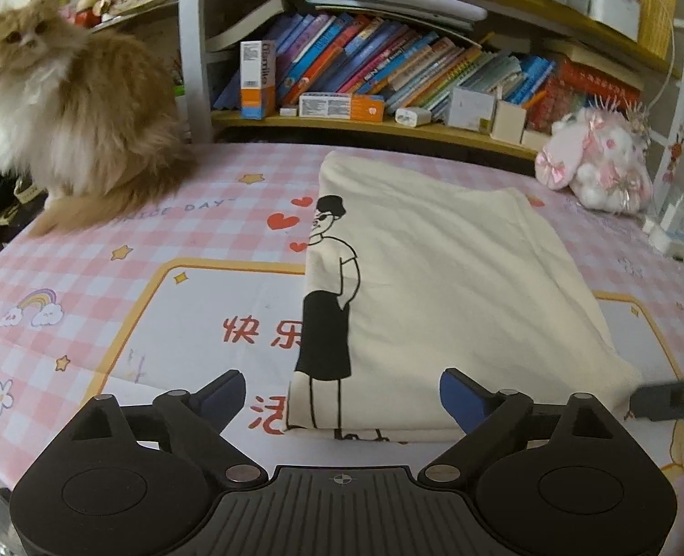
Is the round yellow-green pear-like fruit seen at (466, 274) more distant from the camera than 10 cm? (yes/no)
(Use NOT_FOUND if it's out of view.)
NOT_FOUND

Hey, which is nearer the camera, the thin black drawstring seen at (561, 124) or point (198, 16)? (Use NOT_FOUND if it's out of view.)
NOT_FOUND

Find the folded shirt. Give the pixel, then the depth in centimeters. (Use NOT_FOUND if it's out of view.)
(438, 291), 23.8 cm

Point (163, 146) is how far from the camera (centimeters)?
37.1 cm

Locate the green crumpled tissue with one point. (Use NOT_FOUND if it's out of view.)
NOT_FOUND

